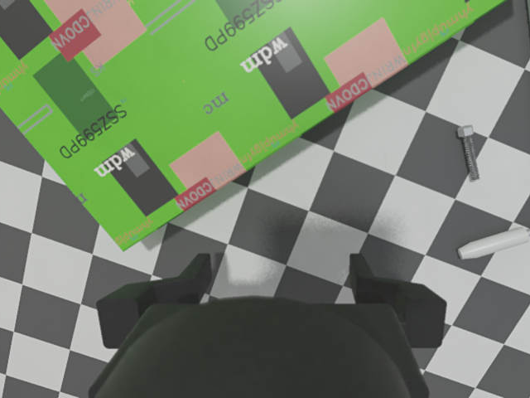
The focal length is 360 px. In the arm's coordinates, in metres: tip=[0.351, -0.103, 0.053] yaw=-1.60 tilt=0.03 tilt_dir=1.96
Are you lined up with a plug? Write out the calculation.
Plug: pixel (501, 241)
Where the gripper would land: (284, 245)
Error right in the picture ≈ 0.111 m
Error up in the picture ≈ 0.008 m
Picture right, in the arm's axes = (cos(yaw), sin(yaw)) = (cos(-1.60), sin(-1.60)) = (-0.029, -1.000)
Picture up, in the arm's axes = (-sin(yaw), cos(yaw)) = (1.000, -0.029)
Move = error right * picture right + error up * picture up = 0.111 * (-0.029, -1.000) + 0.008 * (1.000, -0.029) = (0.005, -0.111) m
New position = tip + move = (0.351, -0.103) + (0.005, -0.111) = (0.356, -0.214) m
Length of the move = sqrt(0.005^2 + (-0.111)^2) = 0.111 m
Lined up (within 0.02 m)? 0.111 >= 0.02, so no
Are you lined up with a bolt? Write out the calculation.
Bolt: pixel (469, 150)
Where the gripper would land: (284, 245)
Error right in the picture ≈ 0.090 m
Error up in the picture ≈ 0.053 m
Picture right, in the arm's axes = (cos(yaw), sin(yaw)) = (cos(-1.60), sin(-1.60)) = (-0.029, -1.000)
Picture up, in the arm's axes = (-sin(yaw), cos(yaw)) = (1.000, -0.029)
Move = error right * picture right + error up * picture up = 0.090 * (-0.029, -1.000) + 0.053 * (1.000, -0.029) = (0.050, -0.092) m
New position = tip + move = (0.351, -0.103) + (0.050, -0.092) = (0.401, -0.195) m
Length of the move = sqrt(0.050^2 + (-0.092)^2) = 0.105 m
Lined up (within 0.02 m)? 0.105 >= 0.02, so no
